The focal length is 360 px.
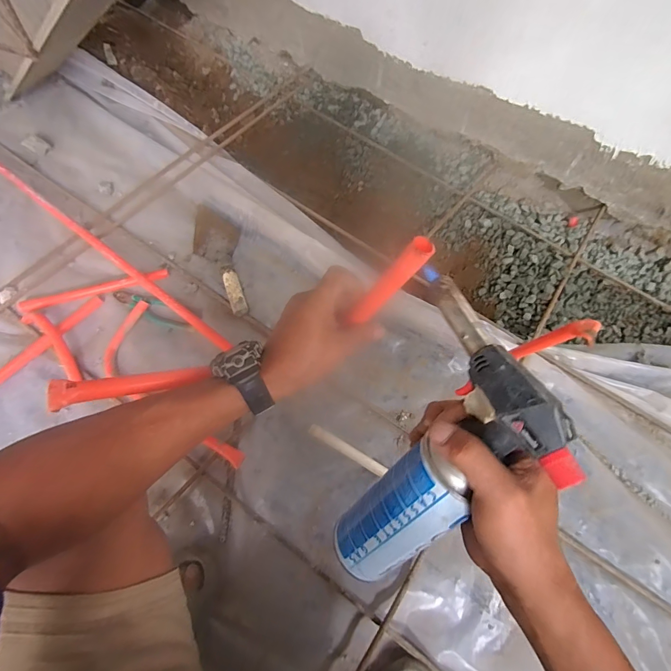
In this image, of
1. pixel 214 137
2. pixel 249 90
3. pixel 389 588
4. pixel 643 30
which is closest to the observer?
pixel 389 588

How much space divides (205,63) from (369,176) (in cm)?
82.0

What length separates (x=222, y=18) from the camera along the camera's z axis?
126.8 centimetres

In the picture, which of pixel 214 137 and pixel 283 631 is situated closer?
pixel 283 631

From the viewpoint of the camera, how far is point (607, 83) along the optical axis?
76.4 cm

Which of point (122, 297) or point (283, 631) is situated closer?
point (283, 631)

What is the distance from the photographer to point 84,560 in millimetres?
318

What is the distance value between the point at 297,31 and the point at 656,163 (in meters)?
1.05

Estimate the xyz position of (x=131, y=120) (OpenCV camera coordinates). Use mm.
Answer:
(-578, -610, 1027)

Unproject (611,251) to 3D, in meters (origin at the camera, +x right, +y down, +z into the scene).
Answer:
(0.717, -0.218, 0.941)

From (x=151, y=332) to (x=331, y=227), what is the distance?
504mm

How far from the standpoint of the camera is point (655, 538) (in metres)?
0.64

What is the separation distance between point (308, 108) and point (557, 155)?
74.1cm

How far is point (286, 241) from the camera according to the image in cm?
86.5

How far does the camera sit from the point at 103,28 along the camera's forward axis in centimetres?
117.7

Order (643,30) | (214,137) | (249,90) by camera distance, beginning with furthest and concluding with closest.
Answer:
1. (249,90)
2. (214,137)
3. (643,30)

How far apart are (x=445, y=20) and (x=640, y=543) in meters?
1.16

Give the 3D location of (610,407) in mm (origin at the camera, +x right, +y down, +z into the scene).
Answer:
(546, 143, 719)

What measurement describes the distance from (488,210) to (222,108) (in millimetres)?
882

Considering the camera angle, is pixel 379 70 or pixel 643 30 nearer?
pixel 643 30

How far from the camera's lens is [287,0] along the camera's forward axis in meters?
1.07

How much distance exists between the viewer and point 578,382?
2.445ft

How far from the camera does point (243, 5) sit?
1177 mm
